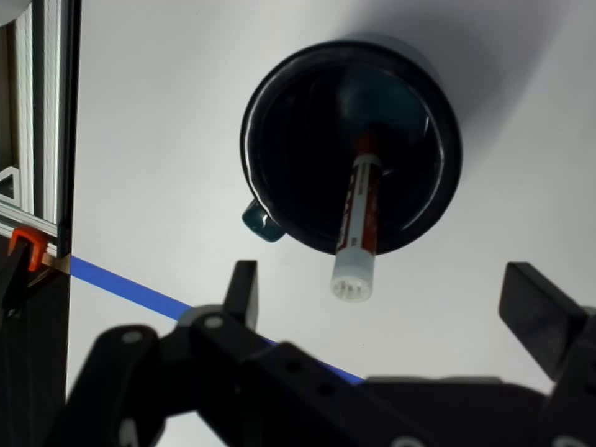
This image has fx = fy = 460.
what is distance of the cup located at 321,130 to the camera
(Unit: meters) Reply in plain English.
The z-distance from the camera to the cup located at 321,130 is 0.291 m.
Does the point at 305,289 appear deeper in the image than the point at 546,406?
yes
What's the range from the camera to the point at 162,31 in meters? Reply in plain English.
The point at 162,31 lies at roughly 0.299 m from the camera.
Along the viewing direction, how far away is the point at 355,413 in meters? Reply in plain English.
Seen from the camera, the point at 355,413 lies at a depth of 0.076 m.
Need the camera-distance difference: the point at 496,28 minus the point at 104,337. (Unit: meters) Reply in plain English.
The difference in camera distance, the point at 496,28 minus the point at 104,337, is 0.143 m.
